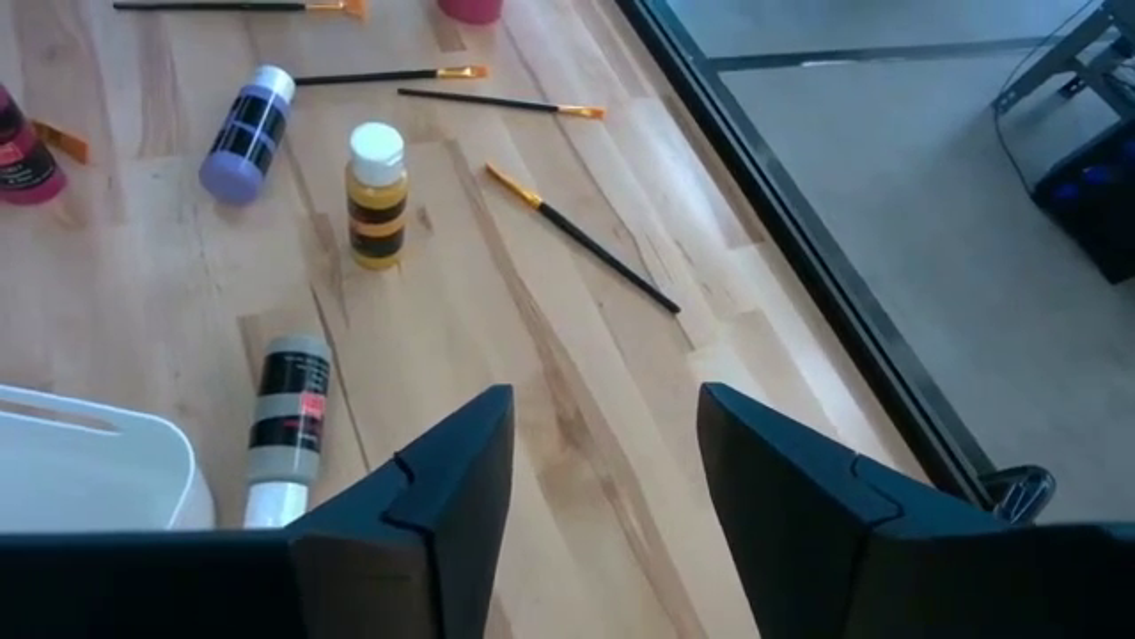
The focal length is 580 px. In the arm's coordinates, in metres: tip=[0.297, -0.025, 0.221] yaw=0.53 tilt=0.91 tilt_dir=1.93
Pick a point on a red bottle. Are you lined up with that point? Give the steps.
Red bottle: at (32, 180)
Spot straight below the gripper: (489, 568)
Error right in the image ≈ -0.273 m
Error up in the image ≈ 0.188 m
Image right, in the arm's axes = (cos(yaw), sin(yaw)) = (cos(0.53), sin(0.53)) = (0.863, 0.506)
Image up, in the arm's axes = (-sin(yaw), cos(yaw)) = (-0.506, 0.863)
Move = error right × image right + error up × image up = -0.273 × (0.863, 0.506) + 0.188 × (-0.506, 0.863) = (-0.331, 0.024) m
Goal = tip + move = (0.297, -0.025) + (-0.331, 0.024) = (-0.034, -0.001) m
Length of the move = √((-0.331)² + 0.024²) = 0.332 m
Lined up (within 0.02 m)? 0.332 ≥ 0.02, so no
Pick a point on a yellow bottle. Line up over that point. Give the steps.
Yellow bottle: at (376, 169)
Spot straight below the gripper: (489, 568)
Error right in the image ≈ -0.081 m
Error up in the image ≈ 0.177 m
Image right, in the arm's axes = (cos(yaw), sin(yaw)) = (cos(0.53), sin(0.53)) = (0.863, 0.506)
Image up, in the arm's axes = (-sin(yaw), cos(yaw)) = (-0.506, 0.863)
Move = error right × image right + error up × image up = -0.081 × (0.863, 0.506) + 0.177 × (-0.506, 0.863) = (-0.159, 0.112) m
Goal = tip + move = (0.297, -0.025) + (-0.159, 0.112) = (0.138, 0.087) m
Length of the move = √((-0.159)² + 0.112²) = 0.194 m
Already lined up (within 0.02 m)? 0.194 ≥ 0.02, so no
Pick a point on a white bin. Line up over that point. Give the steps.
White bin: at (93, 480)
Spot straight below the gripper: (489, 568)
Error right in the image ≈ -0.190 m
Error up in the image ≈ 0.029 m
Image right, in the arm's axes = (cos(yaw), sin(yaw)) = (cos(0.53), sin(0.53)) = (0.863, 0.506)
Image up, in the arm's axes = (-sin(yaw), cos(yaw)) = (-0.506, 0.863)
Move = error right × image right + error up × image up = -0.190 × (0.863, 0.506) + 0.029 × (-0.506, 0.863) = (-0.179, -0.071) m
Goal = tip + move = (0.297, -0.025) + (-0.179, -0.071) = (0.118, -0.096) m
Length of the move = √((-0.179)² + (-0.071)²) = 0.193 m
Already lined up (within 0.02 m)? 0.193 ≥ 0.02, so no
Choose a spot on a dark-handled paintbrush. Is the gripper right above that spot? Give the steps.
Dark-handled paintbrush: at (554, 215)
Spot straight below the gripper: (489, 568)
Error right in the image ≈ 0.031 m
Error up in the image ≈ 0.241 m
Image right, in the arm's axes = (cos(yaw), sin(yaw)) = (cos(0.53), sin(0.53)) = (0.863, 0.506)
Image up, in the arm's axes = (-sin(yaw), cos(yaw)) = (-0.506, 0.863)
Move = error right × image right + error up × image up = 0.031 × (0.863, 0.506) + 0.241 × (-0.506, 0.863) = (-0.095, 0.224) m
Goal = tip + move = (0.297, -0.025) + (-0.095, 0.224) = (0.202, 0.199) m
Length of the move = √((-0.095)² + 0.224²) = 0.243 m
Lined up (within 0.02 m)? 0.243 ≥ 0.02, so no
